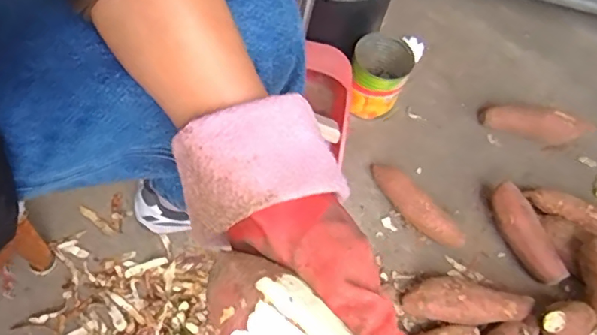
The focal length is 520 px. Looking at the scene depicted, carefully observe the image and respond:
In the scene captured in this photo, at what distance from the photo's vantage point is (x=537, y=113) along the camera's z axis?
38.03 inches

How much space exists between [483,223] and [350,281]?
0.691 metres

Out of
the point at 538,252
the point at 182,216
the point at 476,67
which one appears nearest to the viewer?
the point at 182,216

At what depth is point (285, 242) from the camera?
0.289 meters

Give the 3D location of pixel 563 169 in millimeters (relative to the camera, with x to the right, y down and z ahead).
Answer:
(453, 5, 967)

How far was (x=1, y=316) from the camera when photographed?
0.707 m

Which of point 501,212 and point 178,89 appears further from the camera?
point 501,212

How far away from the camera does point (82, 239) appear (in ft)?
2.559

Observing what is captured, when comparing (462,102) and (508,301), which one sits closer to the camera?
(508,301)

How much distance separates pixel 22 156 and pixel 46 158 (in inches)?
0.85

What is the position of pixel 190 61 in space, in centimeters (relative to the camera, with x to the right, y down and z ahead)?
(-6.8, -6.6, 31.9)

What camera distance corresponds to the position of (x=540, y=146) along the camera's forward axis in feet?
3.232

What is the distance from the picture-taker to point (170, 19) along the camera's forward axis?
31.7 cm

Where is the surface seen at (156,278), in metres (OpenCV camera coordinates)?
(-0.219, 0.170, 0.767)

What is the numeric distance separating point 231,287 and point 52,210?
2.087 feet

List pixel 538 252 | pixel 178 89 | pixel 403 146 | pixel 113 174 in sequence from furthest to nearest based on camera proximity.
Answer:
pixel 403 146 → pixel 538 252 → pixel 113 174 → pixel 178 89

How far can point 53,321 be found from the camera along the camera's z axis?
27.87 inches

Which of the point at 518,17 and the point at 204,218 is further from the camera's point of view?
the point at 518,17

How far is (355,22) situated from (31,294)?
0.673m

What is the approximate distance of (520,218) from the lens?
2.767 feet

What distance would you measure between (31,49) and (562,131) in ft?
2.853

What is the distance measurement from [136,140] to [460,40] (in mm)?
868

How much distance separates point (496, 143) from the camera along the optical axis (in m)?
0.987
